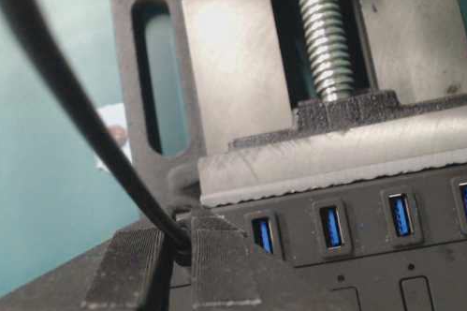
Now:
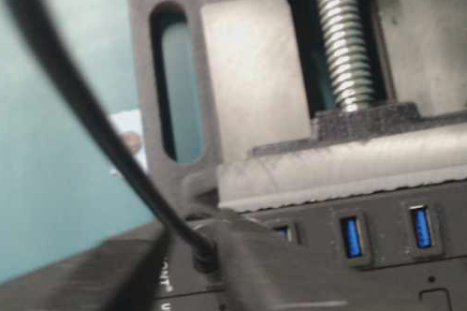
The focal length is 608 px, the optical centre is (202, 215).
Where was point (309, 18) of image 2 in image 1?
[290, 7]
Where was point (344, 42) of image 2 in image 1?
[324, 32]
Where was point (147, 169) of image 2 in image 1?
[132, 162]
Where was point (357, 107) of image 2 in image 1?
[336, 96]
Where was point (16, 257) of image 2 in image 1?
[6, 253]
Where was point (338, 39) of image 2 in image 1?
[317, 29]
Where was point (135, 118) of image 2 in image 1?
[119, 111]
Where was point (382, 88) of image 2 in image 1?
[364, 76]
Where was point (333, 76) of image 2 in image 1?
[313, 66]
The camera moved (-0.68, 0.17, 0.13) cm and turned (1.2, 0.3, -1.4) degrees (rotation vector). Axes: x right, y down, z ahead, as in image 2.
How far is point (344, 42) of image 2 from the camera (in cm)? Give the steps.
Same point in image 1: (324, 32)
Lens distortion: small
Corrected for the turn = (324, 32) rotated by (-1.2, -0.3, 1.4) degrees = (324, 49)
Shift in x = 324 - 344 = -20 px
Pixels from centre = 324 - 202 = 122 px
Depth = (focal length × move right - pixels from centre × move ahead) / shift = (608 × (-0.68) - 122 × 0.13) / (-20) = (-413.44 - 15.86) / (-20) = -429.3 / (-20) = 21.5 cm
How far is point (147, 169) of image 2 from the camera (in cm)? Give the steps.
Same point in image 1: (132, 162)
Lens distortion: small
Corrected for the turn = (132, 162) rotated by (-1.2, -0.3, 1.4) degrees = (130, 173)
Shift in x = 130 - 147 = -17 px
Pixels from centre = 130 - 202 = -72 px
Depth = (focal length × move right - pixels from centre × move ahead) / shift = (608 × (-0.68) - (-72) × 0.13) / (-17) = (-413.44 - (-9.36)) / (-17) = -404.08 / (-17) = 23.8 cm
